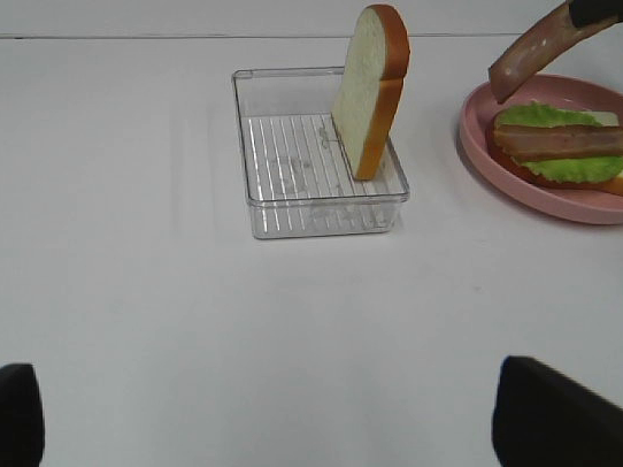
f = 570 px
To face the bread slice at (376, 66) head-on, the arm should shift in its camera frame up.
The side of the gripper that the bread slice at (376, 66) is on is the right.
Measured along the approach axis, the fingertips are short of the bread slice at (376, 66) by three hundred eighty-five millimetres.
